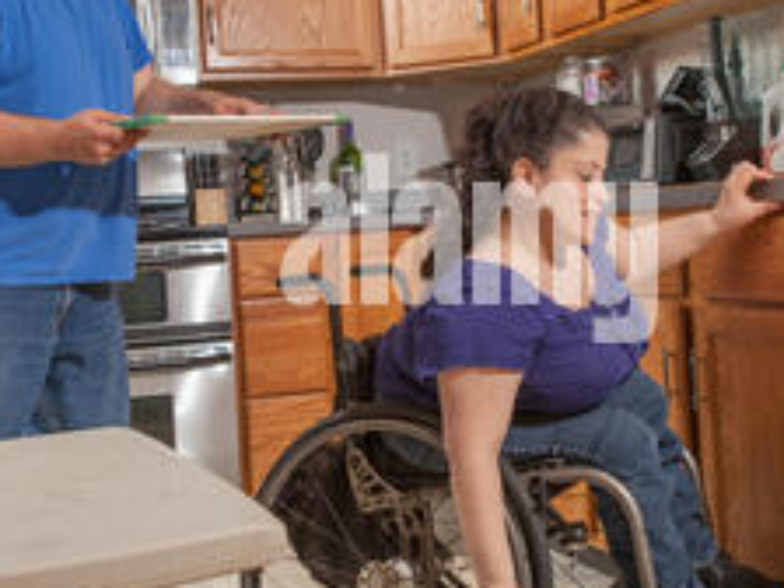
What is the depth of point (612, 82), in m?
3.867
